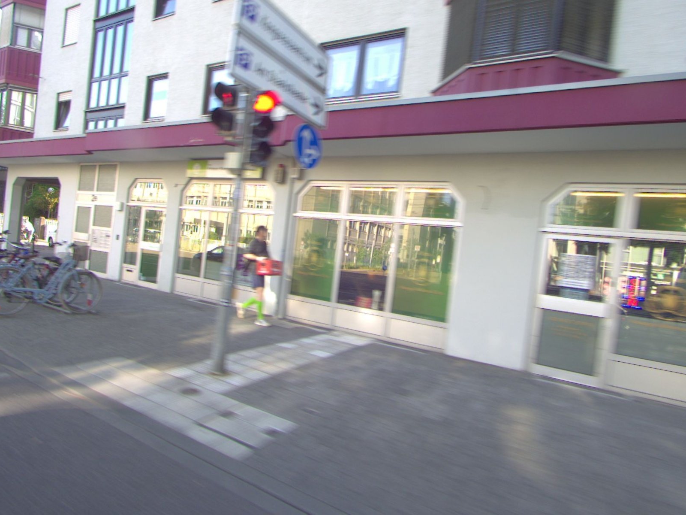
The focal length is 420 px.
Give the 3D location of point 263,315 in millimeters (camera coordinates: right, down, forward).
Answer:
(-1577, 1105, 8265)

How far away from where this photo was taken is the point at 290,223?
912cm

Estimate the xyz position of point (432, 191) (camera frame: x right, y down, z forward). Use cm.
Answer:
(161, -115, 779)

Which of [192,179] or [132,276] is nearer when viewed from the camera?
[192,179]

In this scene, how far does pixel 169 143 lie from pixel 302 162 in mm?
5077

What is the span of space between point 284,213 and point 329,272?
1658 mm

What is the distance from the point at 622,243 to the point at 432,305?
9.62ft

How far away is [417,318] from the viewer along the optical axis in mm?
7731

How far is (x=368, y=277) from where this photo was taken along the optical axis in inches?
445

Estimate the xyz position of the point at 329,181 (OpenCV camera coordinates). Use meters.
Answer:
(-0.28, -1.51, 8.76)

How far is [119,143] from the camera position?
10146 mm

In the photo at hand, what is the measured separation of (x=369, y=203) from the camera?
27.5ft

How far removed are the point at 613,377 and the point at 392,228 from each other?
4.26 m

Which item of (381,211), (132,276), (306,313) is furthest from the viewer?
(132,276)

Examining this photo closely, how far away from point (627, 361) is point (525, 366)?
1343 mm

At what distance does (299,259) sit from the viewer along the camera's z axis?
903 cm

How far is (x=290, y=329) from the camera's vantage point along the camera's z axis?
7.89 meters

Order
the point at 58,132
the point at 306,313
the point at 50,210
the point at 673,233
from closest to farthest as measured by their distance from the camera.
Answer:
the point at 673,233 < the point at 306,313 < the point at 58,132 < the point at 50,210

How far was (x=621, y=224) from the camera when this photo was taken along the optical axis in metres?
6.38

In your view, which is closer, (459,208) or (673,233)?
(673,233)

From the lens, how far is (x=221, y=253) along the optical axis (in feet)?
46.5

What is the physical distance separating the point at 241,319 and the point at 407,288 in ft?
10.7

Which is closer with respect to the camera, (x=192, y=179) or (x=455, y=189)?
(x=455, y=189)
